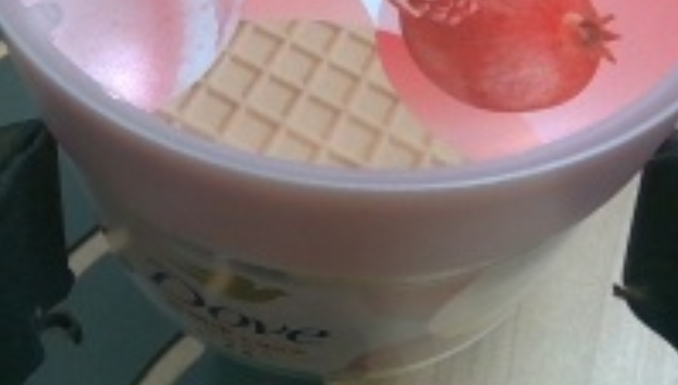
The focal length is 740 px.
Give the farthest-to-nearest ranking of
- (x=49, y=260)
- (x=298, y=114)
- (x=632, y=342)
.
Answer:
(x=632, y=342), (x=49, y=260), (x=298, y=114)

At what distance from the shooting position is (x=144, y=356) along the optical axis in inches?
7.51

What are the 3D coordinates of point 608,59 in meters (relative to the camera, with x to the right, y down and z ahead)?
(0.025, -0.013, 0.071)

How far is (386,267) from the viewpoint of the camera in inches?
3.01

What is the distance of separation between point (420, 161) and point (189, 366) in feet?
0.462

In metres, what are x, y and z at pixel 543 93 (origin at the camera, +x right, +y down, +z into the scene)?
(0.018, -0.009, 0.069)

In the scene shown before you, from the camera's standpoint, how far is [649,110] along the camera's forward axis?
0.069 m

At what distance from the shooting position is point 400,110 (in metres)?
0.067

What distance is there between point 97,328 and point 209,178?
0.469ft

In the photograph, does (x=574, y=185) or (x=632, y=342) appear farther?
(x=632, y=342)

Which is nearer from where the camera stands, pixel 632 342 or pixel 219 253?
pixel 219 253

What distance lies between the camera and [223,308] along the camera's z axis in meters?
0.093

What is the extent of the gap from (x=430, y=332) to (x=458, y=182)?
42 millimetres

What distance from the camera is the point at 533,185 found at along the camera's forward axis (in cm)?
6.7

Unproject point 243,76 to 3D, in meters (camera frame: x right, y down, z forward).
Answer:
(-0.009, -0.011, 0.068)

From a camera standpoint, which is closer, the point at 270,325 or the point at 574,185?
the point at 574,185

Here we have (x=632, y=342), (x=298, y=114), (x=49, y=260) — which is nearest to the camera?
(x=298, y=114)

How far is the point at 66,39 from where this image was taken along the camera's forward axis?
0.069 metres

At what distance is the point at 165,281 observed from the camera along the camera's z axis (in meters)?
0.098

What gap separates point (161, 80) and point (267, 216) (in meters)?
0.016

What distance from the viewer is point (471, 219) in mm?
70

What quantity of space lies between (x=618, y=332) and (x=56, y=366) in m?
0.144
